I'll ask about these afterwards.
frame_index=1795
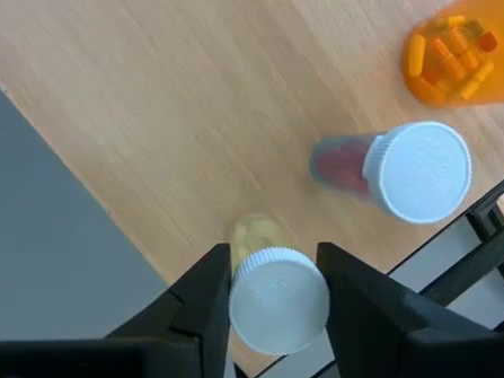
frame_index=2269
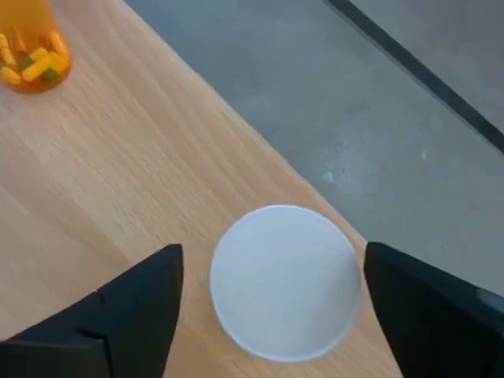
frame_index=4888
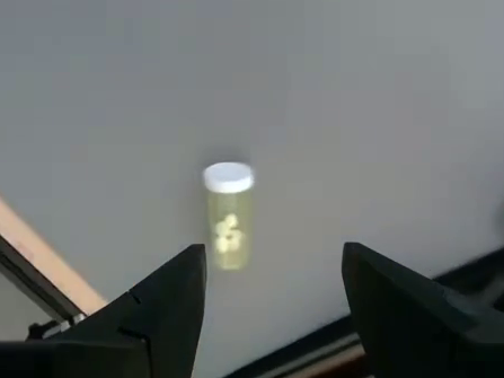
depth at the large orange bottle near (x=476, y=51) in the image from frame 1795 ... 4.5 in
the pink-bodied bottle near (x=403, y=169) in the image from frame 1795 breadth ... 0.9 in
